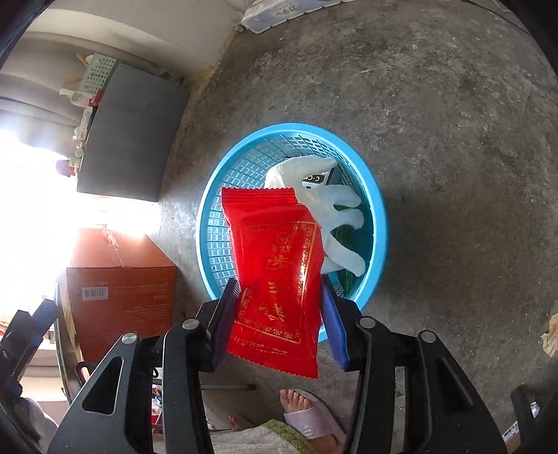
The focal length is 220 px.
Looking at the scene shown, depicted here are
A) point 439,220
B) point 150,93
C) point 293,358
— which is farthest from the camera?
point 150,93

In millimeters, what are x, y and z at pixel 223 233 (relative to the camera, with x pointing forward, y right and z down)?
(316, -81, 4)

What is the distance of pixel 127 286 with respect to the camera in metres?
0.587

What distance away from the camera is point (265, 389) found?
1.581 ft

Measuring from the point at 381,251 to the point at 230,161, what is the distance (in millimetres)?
219

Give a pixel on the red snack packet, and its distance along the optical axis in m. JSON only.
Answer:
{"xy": [279, 275], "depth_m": 0.112}

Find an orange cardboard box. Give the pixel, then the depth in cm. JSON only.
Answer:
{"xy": [122, 296], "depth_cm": 57.5}

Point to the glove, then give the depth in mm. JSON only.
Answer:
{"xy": [334, 209], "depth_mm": 228}

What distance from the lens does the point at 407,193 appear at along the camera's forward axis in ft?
1.070

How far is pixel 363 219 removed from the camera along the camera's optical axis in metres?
0.247

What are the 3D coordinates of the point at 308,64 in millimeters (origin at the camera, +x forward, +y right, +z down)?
(454, 87, -453)

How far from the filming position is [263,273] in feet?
0.368

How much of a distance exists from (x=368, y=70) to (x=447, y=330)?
1.860 ft

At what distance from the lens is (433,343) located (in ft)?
0.184

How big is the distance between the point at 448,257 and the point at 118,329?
982 mm

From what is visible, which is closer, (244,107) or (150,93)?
(244,107)

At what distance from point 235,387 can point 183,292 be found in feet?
1.271

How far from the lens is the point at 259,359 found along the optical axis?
106mm

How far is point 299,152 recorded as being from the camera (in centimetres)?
26.4

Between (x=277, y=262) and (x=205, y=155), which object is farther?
(x=205, y=155)

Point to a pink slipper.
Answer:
(307,415)
